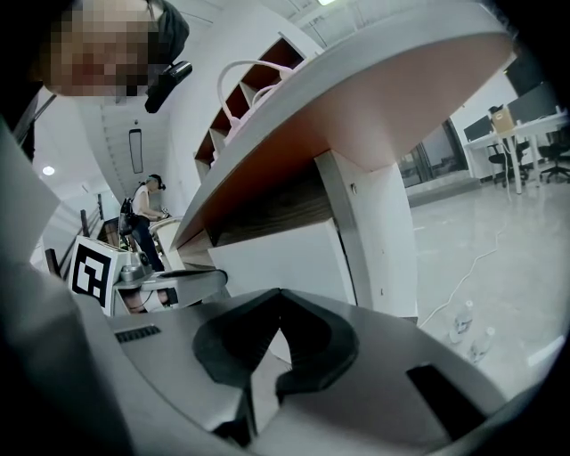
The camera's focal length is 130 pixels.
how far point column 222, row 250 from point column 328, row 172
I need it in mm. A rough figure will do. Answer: About 145 mm apart.
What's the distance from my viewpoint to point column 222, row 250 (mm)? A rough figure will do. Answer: Approximately 156 mm.
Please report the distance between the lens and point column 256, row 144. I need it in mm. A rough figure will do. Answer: Maybe 43 mm.
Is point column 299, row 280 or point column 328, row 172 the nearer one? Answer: It's point column 328, row 172.
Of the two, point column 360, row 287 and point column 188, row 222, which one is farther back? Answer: Point column 188, row 222.
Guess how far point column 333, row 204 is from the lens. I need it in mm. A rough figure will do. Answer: About 75 mm.
